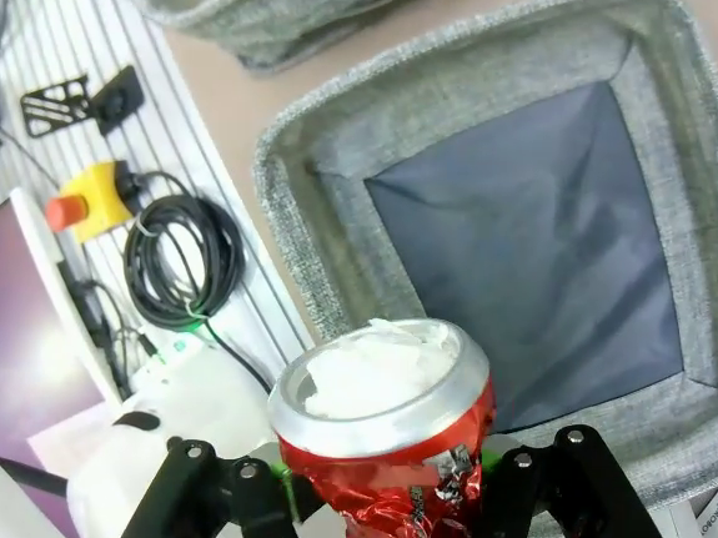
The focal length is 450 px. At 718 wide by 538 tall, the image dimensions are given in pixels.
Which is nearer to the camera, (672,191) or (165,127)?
(672,191)

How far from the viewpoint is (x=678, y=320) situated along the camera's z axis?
0.797 feet

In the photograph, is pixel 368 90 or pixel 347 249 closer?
pixel 368 90

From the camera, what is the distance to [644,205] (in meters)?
0.231

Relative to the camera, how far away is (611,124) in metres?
0.224

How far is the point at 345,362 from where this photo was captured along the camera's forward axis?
0.367ft

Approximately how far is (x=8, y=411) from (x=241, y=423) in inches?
16.75

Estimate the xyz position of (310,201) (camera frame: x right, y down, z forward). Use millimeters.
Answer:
(-27, -37, 248)

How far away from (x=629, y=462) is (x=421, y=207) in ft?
0.704

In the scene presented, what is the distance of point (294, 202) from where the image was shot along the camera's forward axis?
216mm

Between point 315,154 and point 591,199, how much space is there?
0.165 metres

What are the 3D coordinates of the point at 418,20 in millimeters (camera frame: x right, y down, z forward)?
(35, -149, 243)

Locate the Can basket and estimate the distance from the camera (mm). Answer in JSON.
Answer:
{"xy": [472, 92], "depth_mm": 238}

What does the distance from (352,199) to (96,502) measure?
32.2 centimetres

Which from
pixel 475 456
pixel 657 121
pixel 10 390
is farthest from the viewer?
pixel 10 390

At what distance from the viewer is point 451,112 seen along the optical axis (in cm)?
24.5

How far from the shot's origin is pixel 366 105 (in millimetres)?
245

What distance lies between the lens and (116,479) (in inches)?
12.28

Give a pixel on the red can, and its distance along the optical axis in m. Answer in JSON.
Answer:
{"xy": [387, 435], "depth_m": 0.090}
